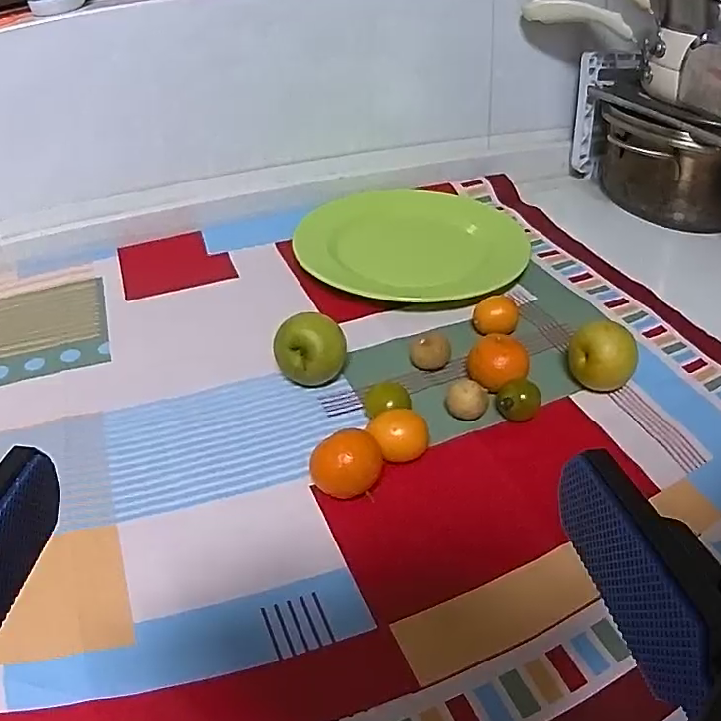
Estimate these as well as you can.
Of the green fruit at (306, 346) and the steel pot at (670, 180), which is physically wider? The steel pot.
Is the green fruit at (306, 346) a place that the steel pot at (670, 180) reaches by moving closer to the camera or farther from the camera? Closer.
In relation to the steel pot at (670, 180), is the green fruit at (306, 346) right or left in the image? Left.
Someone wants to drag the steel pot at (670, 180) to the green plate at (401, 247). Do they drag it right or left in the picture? Left.
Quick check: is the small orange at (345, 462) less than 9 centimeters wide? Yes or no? Yes.
